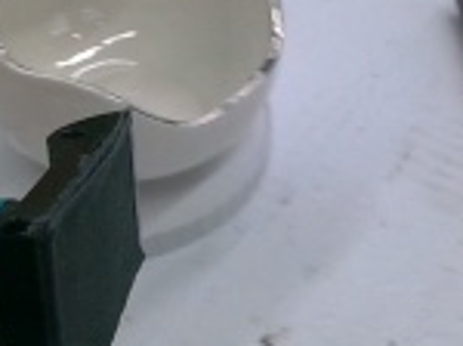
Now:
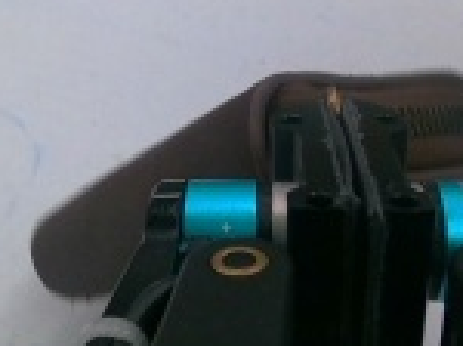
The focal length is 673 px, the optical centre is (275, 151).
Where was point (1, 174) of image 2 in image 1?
[420, 13]
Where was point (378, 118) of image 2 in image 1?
moved
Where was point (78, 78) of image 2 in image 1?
out of view
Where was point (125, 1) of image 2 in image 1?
out of view
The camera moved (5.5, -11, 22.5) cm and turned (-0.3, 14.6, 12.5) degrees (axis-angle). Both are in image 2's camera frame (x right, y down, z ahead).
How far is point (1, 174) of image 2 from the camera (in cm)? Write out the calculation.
In image 1: (420, 13)
Lens distortion: small
With the camera's turn undone = (420, 13) rotated by (0.3, -14.6, -12.5) degrees = (215, 2)
Shift in x = 215 - 1 = 214 px
Pixels from centre = 215 - 275 = -60 px
Depth = (focal length * move right - pixels from centre * move ahead) / shift = (673 * 5.5 - (-60) * 22.5) / 214 = (3701.5 - (-1350)) / 214 = 5051.5 / 214 = 23.6 cm
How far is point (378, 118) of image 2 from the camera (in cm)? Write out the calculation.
In image 1: it moved, so can't triangulate
Depth ≈ 11.5 cm
